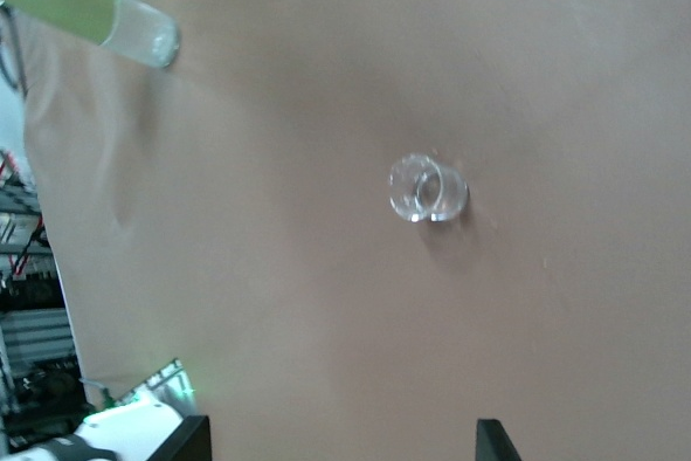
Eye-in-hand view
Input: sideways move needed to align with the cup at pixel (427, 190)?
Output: 0.058 metres to the right
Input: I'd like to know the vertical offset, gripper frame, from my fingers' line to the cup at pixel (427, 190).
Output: 0.096 metres up
